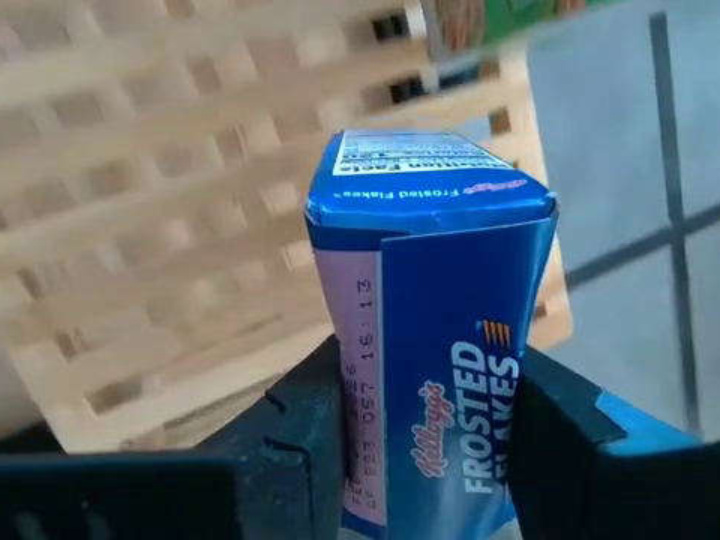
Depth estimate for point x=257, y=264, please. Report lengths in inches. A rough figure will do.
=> Approximately 8 inches.
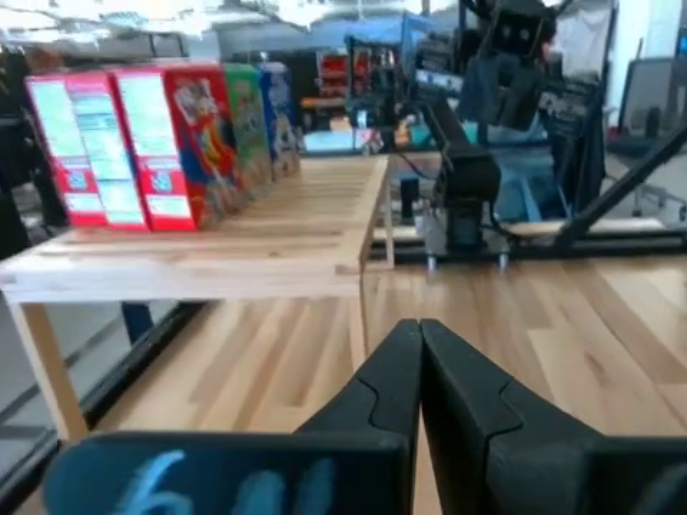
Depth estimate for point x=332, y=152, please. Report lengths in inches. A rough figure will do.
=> Approximately 69 inches.
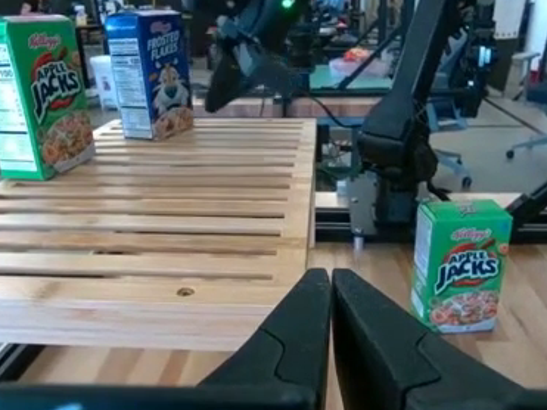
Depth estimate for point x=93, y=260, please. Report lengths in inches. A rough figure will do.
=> Approximately 10 inches.
